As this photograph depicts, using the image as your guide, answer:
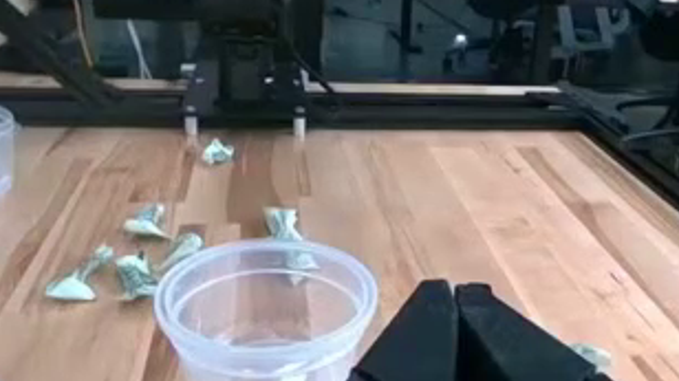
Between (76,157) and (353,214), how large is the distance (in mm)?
257

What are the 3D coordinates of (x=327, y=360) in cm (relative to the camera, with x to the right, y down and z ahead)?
(-0.5, 7.4, 31.2)

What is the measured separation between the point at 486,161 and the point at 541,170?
5.3 centimetres

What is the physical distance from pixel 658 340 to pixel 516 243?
0.135 meters

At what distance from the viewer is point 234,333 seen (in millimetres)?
367

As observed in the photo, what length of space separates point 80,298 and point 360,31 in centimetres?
315.5

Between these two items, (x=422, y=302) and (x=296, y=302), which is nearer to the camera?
(x=422, y=302)

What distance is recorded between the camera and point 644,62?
3075 mm

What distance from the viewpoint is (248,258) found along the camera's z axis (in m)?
0.370

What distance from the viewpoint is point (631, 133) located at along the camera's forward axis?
28.77 inches

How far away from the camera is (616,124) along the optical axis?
75.6 cm

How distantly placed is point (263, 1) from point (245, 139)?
13.2 centimetres

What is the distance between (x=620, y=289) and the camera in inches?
18.21

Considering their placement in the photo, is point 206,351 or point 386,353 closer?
point 386,353

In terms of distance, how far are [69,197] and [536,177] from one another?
39.7cm

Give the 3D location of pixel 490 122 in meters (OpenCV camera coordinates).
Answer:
(0.164, -0.074, 0.764)

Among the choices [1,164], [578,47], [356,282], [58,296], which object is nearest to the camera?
[356,282]

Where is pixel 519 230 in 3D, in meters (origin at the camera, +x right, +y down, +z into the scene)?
(0.139, 0.030, 0.542)

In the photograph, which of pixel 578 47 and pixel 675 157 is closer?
pixel 675 157

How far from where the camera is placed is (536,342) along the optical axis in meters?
0.082

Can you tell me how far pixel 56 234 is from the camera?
1.667 ft

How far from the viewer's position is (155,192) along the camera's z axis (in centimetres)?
58.0

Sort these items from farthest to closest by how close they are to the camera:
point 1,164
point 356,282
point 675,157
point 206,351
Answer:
point 675,157
point 1,164
point 356,282
point 206,351
